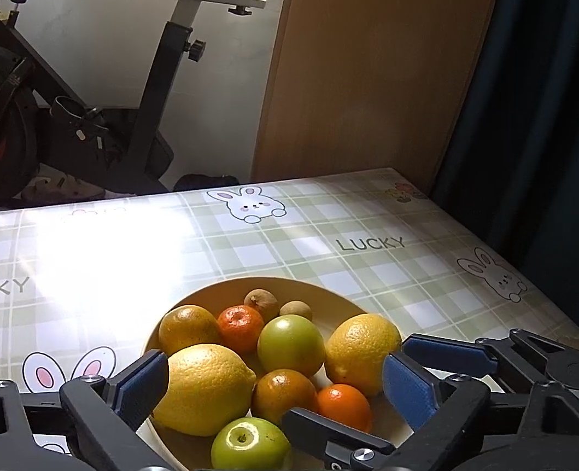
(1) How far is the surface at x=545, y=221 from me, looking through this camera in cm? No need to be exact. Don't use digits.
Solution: Forty-eight centimetres.
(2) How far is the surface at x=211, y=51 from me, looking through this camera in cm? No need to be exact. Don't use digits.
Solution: One hundred sixteen centimetres.
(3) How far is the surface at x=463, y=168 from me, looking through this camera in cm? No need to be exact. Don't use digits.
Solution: Sixty-four centimetres.
